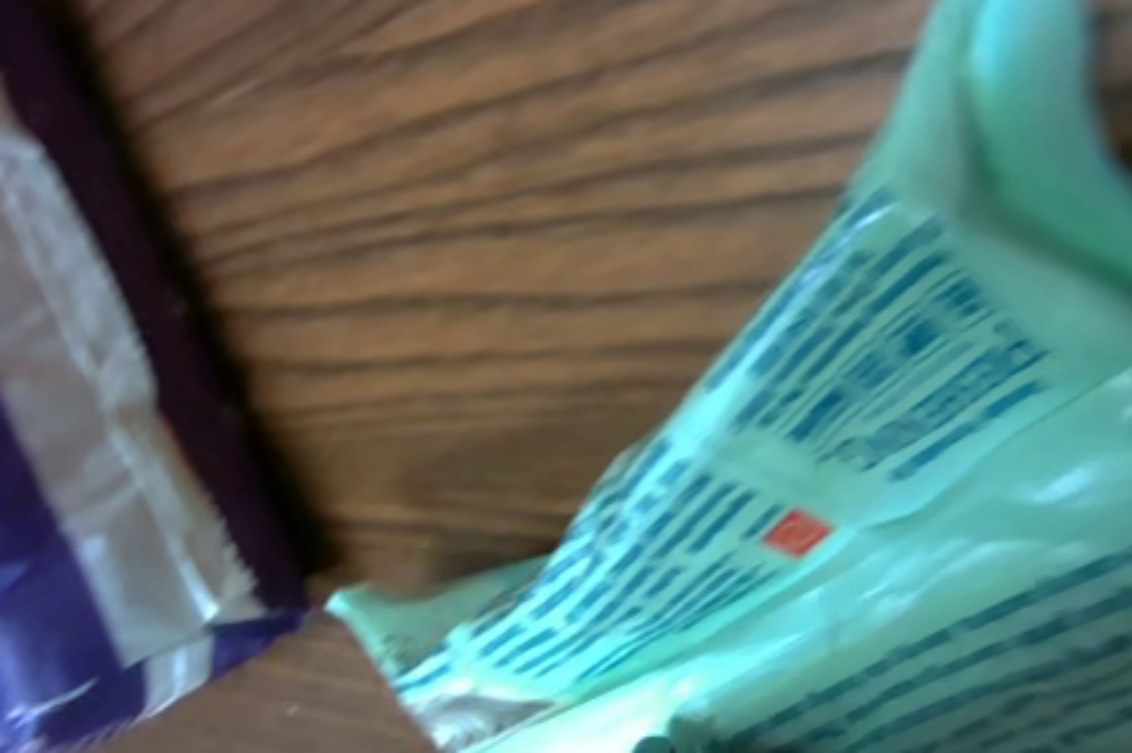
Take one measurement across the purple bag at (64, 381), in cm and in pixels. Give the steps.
Real size ≈ 11.8 cm
Endpoints: (64, 52), (64, 748)
Size in pixels = 748 - 52 = 696 px
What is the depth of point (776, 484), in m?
0.090
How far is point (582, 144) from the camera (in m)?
0.113
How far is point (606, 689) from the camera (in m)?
0.106
